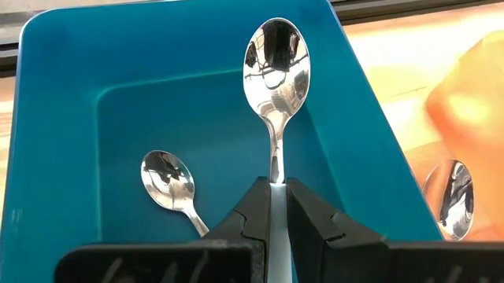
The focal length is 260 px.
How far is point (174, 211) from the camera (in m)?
0.171
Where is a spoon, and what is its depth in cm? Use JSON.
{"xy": [167, 178], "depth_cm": 17.0}
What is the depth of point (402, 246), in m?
0.035
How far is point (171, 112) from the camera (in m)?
0.199
